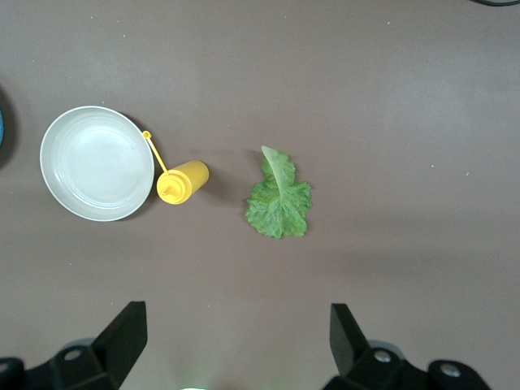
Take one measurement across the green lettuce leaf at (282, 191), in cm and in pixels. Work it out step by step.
Physical span ≈ 13.8 cm
Endpoints: (270, 236), (291, 161)
Span in the image = √((291 − 270)² + (236 − 161)²) = 78 px
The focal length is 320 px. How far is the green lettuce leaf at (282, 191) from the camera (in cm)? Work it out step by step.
Depth = focal length × physical span ÷ span in the image = 320 × 13.8 ÷ 78 = 56.6 cm
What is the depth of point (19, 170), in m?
0.566
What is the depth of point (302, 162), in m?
0.551
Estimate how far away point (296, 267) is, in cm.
58.9
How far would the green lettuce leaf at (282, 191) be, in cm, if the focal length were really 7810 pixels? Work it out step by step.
Depth = focal length × physical span ÷ span in the image = 7810 × 13.8 ÷ 78 = 1381.8 cm
